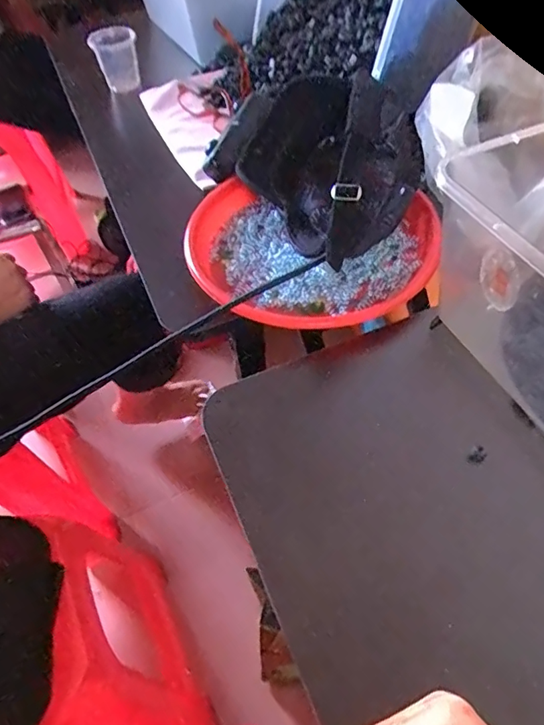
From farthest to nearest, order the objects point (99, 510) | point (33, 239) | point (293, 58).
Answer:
point (33, 239) → point (99, 510) → point (293, 58)

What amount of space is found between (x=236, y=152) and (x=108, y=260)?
1264mm

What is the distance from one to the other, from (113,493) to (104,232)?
849mm

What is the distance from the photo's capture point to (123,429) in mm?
1260

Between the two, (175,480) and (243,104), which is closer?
(243,104)

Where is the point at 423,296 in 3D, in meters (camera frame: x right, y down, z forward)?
(0.137, -0.059, 0.457)

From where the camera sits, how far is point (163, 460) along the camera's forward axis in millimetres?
1204

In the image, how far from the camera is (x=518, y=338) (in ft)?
1.360

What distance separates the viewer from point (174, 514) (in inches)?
48.62

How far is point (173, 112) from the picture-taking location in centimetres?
70.3

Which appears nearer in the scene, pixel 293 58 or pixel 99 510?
pixel 293 58

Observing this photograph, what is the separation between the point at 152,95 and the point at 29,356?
0.417 m

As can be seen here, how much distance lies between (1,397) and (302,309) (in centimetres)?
42.1

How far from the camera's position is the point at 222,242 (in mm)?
526

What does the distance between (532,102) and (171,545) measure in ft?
3.725

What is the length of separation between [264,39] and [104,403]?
0.813m

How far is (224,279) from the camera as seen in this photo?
491mm

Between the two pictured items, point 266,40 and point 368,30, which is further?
point 266,40

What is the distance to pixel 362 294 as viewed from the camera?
0.463 metres

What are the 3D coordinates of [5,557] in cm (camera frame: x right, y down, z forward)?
(-31.4, 22.9, 59.8)

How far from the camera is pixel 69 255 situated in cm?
176.1

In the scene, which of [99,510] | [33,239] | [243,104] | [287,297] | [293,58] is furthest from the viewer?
[33,239]

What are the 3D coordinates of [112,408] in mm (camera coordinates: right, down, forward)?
(-378, 109, 1205)
